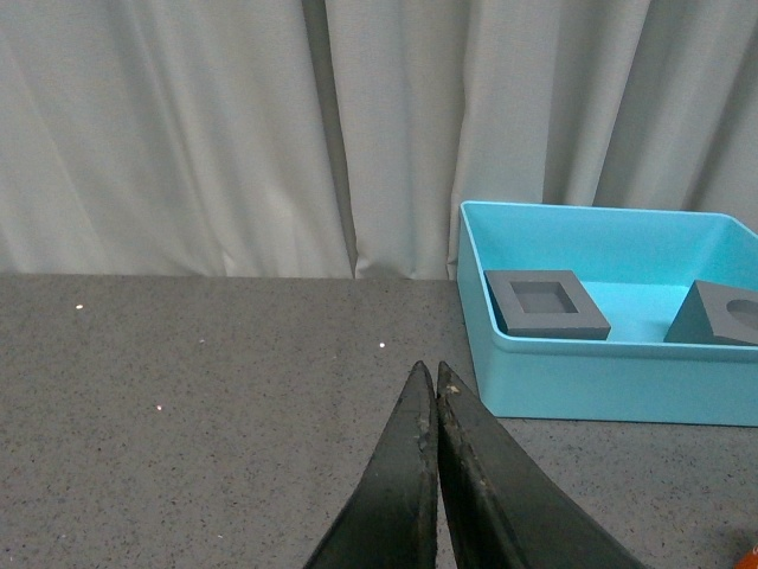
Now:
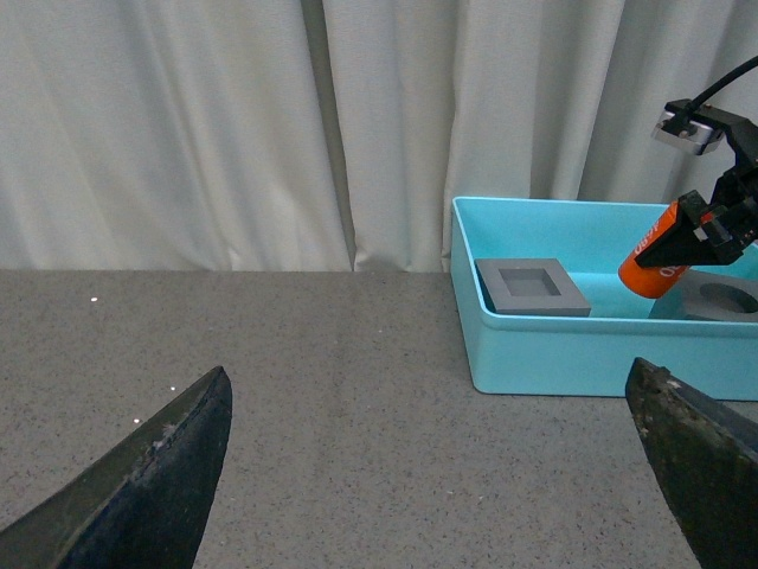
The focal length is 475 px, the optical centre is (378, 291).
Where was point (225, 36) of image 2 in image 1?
[218, 27]
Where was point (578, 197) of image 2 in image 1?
[594, 201]
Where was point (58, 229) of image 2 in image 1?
[42, 231]
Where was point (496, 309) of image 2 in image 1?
[509, 329]
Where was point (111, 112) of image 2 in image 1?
[96, 108]
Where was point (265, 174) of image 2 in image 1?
[262, 176]
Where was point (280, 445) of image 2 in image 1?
[272, 474]
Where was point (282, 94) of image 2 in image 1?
[279, 90]
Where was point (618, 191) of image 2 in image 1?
[637, 194]
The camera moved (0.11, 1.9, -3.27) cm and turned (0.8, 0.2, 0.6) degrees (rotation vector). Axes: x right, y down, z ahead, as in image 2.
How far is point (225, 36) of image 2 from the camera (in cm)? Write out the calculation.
Same point in image 1: (218, 27)
Lens distortion: small
Without the rotation = (218, 27) rotated by (-0.8, -0.2, -0.6) degrees = (215, 37)
Disparity in x = 215 - 225 = -10 px
Pixels from centre = 215 - 378 = -163 px
Depth = (focal length · move right - pixels from centre · move ahead) / disparity = (475 · 0.11 - (-163) · (-3.27)) / (-10) = (52.25 - 533.01) / (-10) = -480.76 / (-10) = 48.1 cm
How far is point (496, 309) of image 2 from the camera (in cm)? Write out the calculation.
Same point in image 1: (509, 329)
Lens distortion: small
Without the rotation = (509, 329) rotated by (-0.8, -0.2, -0.6) degrees = (508, 334)
Disparity in y = 334 - 309 = 25 px
Pixels from centre = 334 - 291 = 43 px
Depth = (focal length · move down - pixels from centre · move ahead) / disparity = (475 · 1.9 - 43 · (-3.27)) / 25 = (902.5 - (-140.61)) / 25 = 1043.11 / 25 = 41.7 cm
